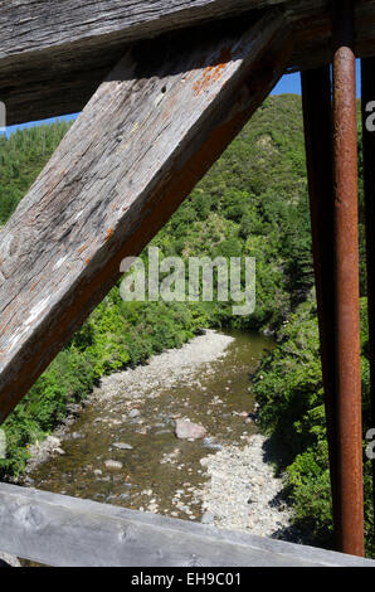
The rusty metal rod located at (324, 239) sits 5.7 feet from the camera.
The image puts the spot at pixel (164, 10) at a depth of 5.2 feet.
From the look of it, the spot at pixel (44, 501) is 5.8 feet from the camera.
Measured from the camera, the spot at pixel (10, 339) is 5.3 feet away.
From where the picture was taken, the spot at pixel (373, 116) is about 5.7 feet away.
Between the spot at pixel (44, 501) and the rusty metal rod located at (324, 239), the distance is 3.5 feet.
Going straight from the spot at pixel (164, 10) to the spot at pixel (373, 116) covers 2.0 feet.
